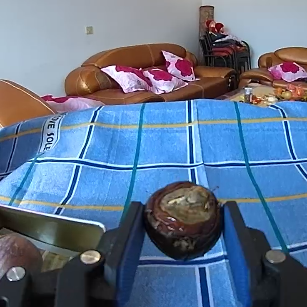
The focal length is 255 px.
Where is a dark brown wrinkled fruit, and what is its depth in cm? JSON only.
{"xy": [183, 221], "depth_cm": 10.4}
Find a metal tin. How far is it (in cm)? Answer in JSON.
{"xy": [45, 225], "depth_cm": 19.5}
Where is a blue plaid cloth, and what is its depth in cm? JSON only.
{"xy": [232, 151], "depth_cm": 36.0}
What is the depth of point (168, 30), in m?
3.53
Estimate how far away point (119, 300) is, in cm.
6.6
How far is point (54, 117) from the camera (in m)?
0.40
